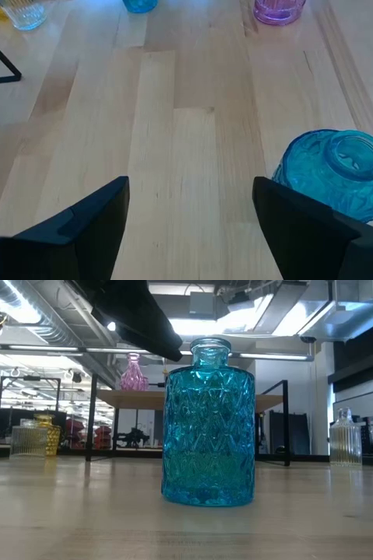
### What's the distance between the gripper's fingertips and the teal vase at (339,170)?
0.085m.

